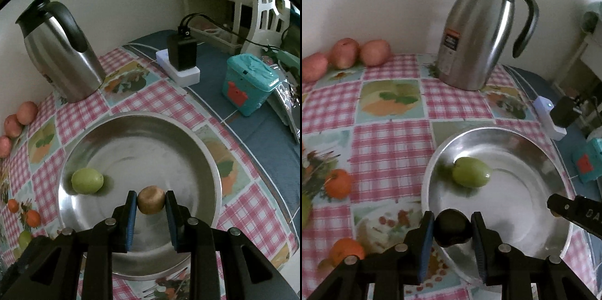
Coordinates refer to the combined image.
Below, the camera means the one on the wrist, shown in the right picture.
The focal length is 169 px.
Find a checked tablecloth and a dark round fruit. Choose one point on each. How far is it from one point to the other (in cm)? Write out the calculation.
Checked tablecloth: at (389, 154), depth: about 22.1 cm
Dark round fruit: at (452, 231), depth: about 10.6 cm
Gap in the image plane: about 10.6 cm
Depth gap = 22.1 - 10.6 = 11.5 cm
Distance = sqrt(gap in the image plane^2 + depth gap^2) = sqrt(10.6^2 + 11.5^2) = 15.6 cm
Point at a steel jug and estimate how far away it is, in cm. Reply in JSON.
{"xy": [476, 35], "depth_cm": 21.7}
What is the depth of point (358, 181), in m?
0.19
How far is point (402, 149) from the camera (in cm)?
22.9
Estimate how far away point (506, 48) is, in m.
0.38
